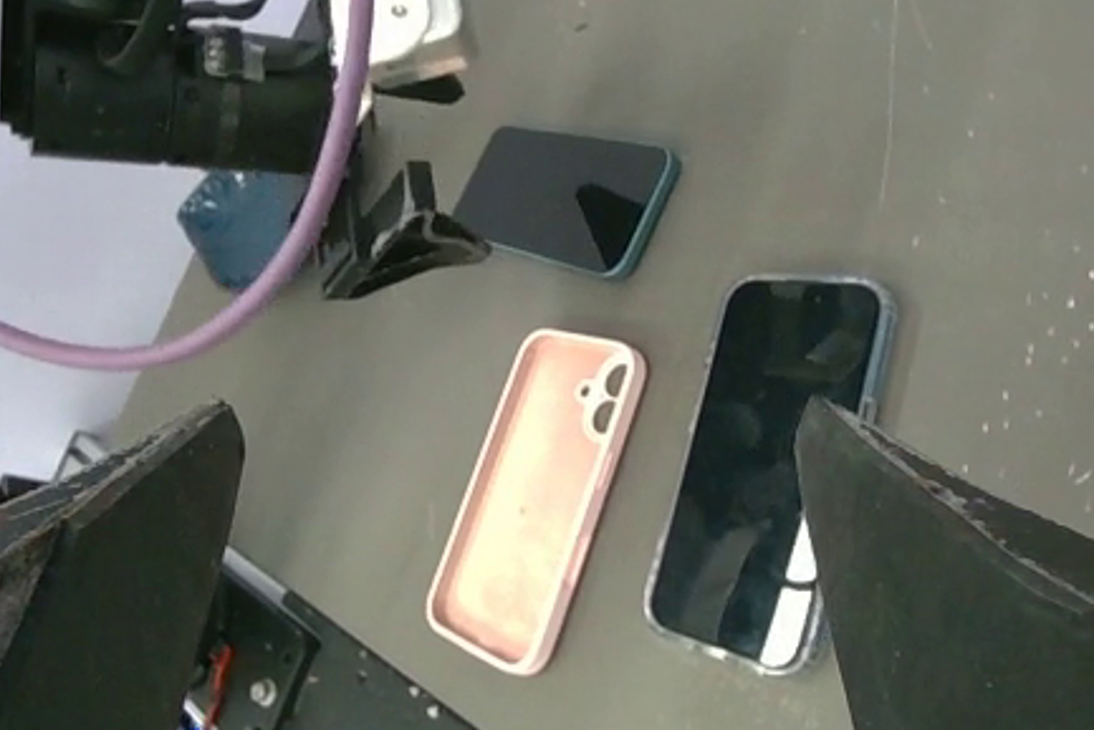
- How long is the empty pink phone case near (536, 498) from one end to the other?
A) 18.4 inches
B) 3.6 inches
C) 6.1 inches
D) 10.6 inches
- C) 6.1 inches
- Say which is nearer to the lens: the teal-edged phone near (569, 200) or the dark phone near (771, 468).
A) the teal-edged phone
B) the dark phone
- B) the dark phone
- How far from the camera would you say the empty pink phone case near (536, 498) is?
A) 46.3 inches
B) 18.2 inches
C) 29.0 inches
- B) 18.2 inches
